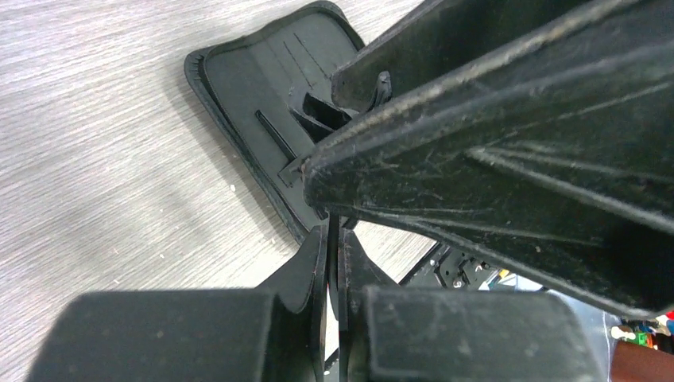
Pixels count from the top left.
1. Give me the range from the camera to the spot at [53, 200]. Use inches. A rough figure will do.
9
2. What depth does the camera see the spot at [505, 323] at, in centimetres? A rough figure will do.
3
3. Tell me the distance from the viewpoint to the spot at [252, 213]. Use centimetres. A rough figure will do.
32
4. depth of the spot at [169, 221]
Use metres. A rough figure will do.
0.28
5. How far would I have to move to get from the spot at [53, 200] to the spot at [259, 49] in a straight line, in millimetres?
214
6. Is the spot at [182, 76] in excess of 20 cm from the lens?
Yes
